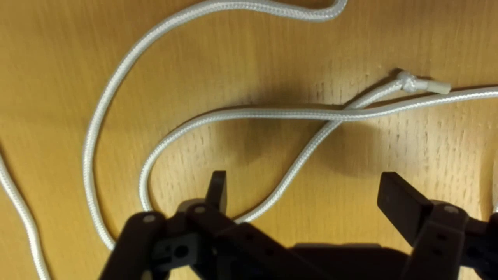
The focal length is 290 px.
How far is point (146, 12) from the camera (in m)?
0.166
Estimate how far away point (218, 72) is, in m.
0.173
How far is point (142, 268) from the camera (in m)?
0.084
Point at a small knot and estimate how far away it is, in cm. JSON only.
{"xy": [407, 78], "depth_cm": 16.2}
